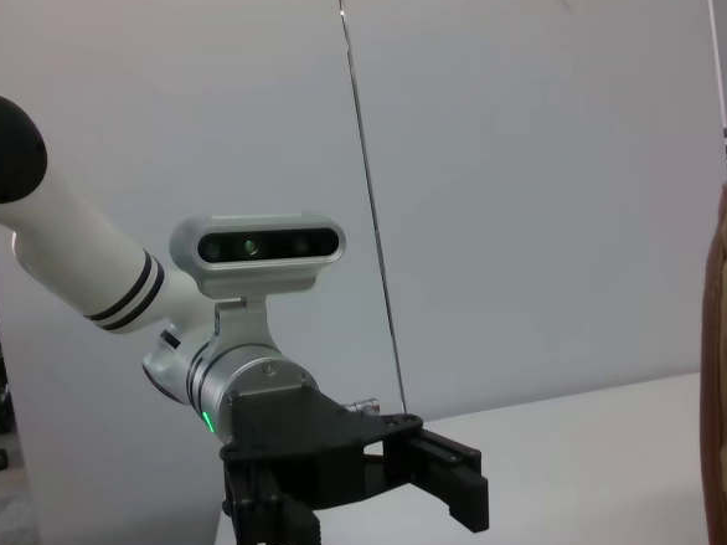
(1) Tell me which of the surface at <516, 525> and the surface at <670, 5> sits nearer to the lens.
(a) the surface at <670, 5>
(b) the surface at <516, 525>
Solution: b
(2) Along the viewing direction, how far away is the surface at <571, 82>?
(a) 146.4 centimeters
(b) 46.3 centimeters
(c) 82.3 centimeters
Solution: c
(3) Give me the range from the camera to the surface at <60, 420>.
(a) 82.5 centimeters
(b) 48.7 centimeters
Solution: a
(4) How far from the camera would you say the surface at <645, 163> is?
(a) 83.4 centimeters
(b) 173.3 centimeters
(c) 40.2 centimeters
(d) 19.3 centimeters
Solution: a
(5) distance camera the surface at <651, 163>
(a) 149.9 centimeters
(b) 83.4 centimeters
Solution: b
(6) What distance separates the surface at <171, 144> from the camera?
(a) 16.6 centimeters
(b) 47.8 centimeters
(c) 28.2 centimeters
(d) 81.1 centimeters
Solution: d
